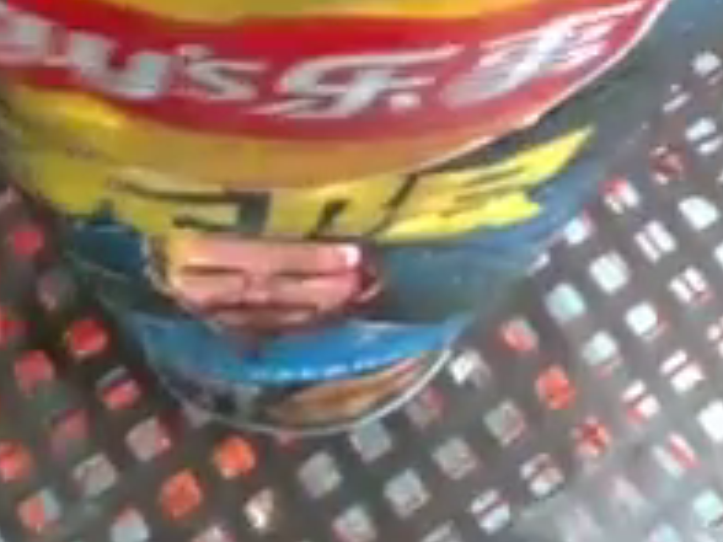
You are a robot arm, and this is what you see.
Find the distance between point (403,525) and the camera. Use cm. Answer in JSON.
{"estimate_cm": 22.7}
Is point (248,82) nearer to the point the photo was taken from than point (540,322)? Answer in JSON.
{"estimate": true}
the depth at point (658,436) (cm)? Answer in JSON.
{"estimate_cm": 23.3}
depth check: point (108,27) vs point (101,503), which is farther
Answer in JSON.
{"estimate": "point (101,503)"}
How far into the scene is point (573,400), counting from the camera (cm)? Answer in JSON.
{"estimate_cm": 23.4}
